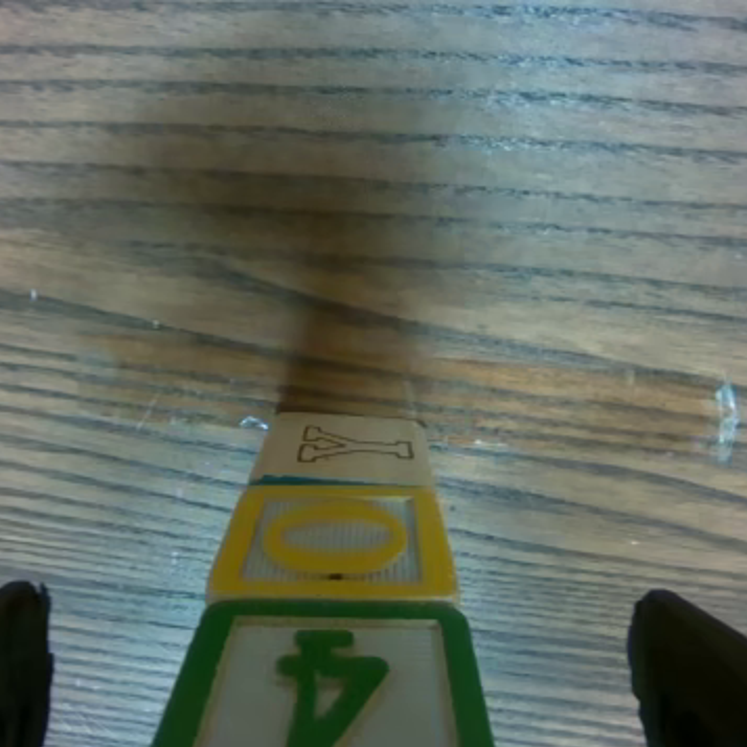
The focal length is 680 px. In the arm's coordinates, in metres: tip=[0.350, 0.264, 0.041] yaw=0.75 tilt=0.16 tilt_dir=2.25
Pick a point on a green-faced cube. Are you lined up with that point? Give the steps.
Green-faced cube: pixel (314, 676)
Going straight down, the gripper lands at: (356, 481)
Gap right in the picture ≈ -0.004 m
Gap up in the picture ≈ 0.012 m, after correcting for the viewing angle (in raw pixels, the point is below the landing spot)
Picture right, in the arm's axes = (cos(yaw), sin(yaw)) = (cos(0.75), sin(0.75)) = (0.732, 0.682)
Picture up, in the arm's axes = (-sin(yaw), cos(yaw)) = (-0.682, 0.732)
Move = gap right * picture right + gap up * picture up = -0.004 * (0.732, 0.682) + 0.012 * (-0.682, 0.732) = (-0.011, 0.006) m
New position = tip + move = (0.350, 0.264) + (-0.011, 0.006) = (0.339, 0.270) m
Length of the move = sqrt((-0.011)^2 + 0.006^2) = 0.013 m
Lined up (within 0.02 m)? 0.013 < 0.02, so yes
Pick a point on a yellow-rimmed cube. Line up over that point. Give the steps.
Yellow-rimmed cube: pixel (325, 542)
Going straight down, the gripper lands at: (356, 481)
Gap right in the picture ≈ -0.004 m
Gap up in the picture ≈ 0.013 m, after correcting for the viewing angle (in raw pixels, the point is below the landing spot)
Picture right, in the arm's axes = (cos(yaw), sin(yaw)) = (cos(0.75), sin(0.75)) = (0.732, 0.682)
Picture up, in the arm's axes = (-sin(yaw), cos(yaw)) = (-0.682, 0.732)
Move = gap right * picture right + gap up * picture up = -0.004 * (0.732, 0.682) + 0.013 * (-0.682, 0.732) = (-0.012, 0.007) m
New position = tip + move = (0.350, 0.264) + (-0.012, 0.007) = (0.338, 0.271) m
Length of the move = sqrt((-0.012)^2 + 0.007^2) = 0.014 m
Lined up to begin with (within 0.02 m)? 0.014 < 0.02, so yes
